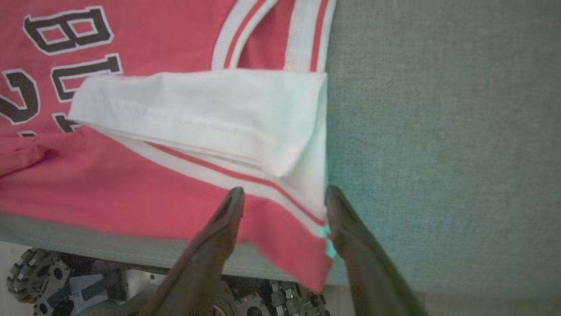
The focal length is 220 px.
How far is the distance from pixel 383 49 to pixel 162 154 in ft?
0.457

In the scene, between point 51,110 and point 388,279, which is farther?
point 51,110

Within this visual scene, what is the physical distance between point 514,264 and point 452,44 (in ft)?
0.428

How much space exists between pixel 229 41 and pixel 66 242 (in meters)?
0.214

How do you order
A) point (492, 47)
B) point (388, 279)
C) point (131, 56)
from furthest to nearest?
point (131, 56)
point (492, 47)
point (388, 279)

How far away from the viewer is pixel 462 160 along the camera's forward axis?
0.378 ft

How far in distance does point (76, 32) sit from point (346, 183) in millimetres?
196

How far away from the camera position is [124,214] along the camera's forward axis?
0.155 m

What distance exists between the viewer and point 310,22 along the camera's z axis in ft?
0.379

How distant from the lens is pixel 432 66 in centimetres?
11.2

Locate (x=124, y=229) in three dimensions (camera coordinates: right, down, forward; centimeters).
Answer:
(-11.5, 4.0, 15.7)

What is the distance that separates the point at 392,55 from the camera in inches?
4.50

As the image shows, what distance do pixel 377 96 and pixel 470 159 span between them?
2.40 inches

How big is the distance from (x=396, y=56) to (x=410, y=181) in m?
0.069

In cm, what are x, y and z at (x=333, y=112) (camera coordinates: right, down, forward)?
(3.0, -3.6, 12.2)

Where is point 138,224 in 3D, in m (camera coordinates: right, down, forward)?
(-0.103, 0.035, 0.154)

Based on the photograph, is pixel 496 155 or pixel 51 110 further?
pixel 51 110

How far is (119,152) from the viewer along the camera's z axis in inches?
5.30

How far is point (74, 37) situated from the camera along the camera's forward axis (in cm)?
13.2

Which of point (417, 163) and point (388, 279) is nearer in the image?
point (388, 279)

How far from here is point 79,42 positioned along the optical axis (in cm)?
13.2

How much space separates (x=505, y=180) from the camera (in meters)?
0.113

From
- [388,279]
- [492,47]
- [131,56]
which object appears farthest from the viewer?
[131,56]
